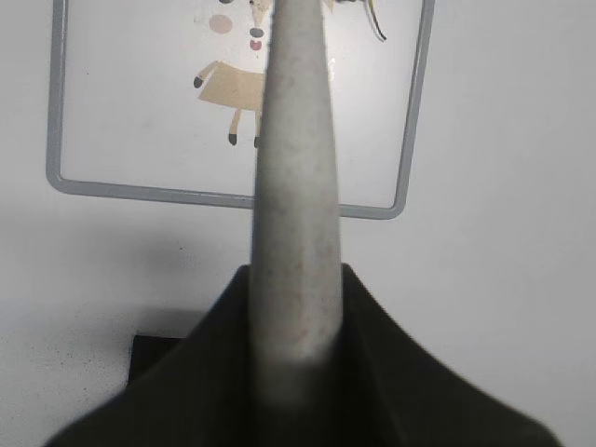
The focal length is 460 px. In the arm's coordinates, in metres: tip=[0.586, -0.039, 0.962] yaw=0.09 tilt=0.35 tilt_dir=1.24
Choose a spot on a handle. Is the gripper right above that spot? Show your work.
Handle: at (293, 205)
Where the gripper would land: (295, 302)
Gap right in the picture: about -0.005 m
Gap up in the picture: about 0.029 m
Picture right, in the arm's axes = (cos(yaw), sin(yaw)) = (cos(0.09), sin(0.09)) = (0.996, 0.090)
Picture up, in the arm's axes = (-sin(yaw), cos(yaw)) = (-0.090, 0.996)
Move = gap right * picture right + gap up * picture up = -0.005 * (0.996, 0.090) + 0.029 * (-0.090, 0.996) = (-0.008, 0.028) m
Target = tip + move = (0.586, -0.039) + (-0.008, 0.028) = (0.578, -0.011) m
Distance to move = sqrt((-0.008)^2 + 0.028^2) = 0.029 m
Lined up (within 0.02 m)? 0.029 >= 0.02, so no
